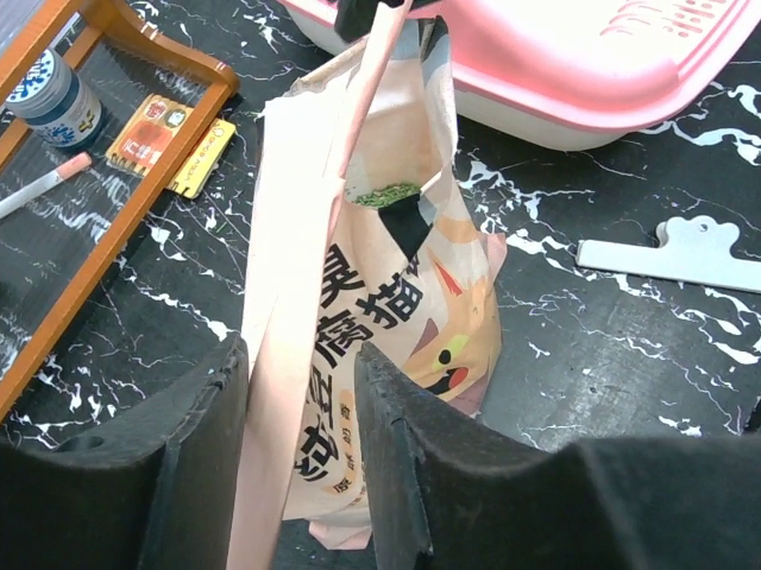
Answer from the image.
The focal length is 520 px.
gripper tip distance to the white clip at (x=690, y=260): 35 centimetres
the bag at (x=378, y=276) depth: 21 centimetres
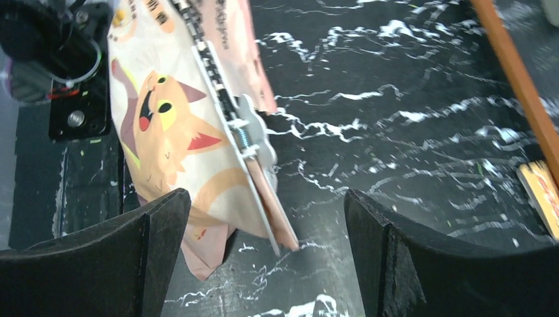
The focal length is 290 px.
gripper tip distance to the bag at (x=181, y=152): 9 centimetres
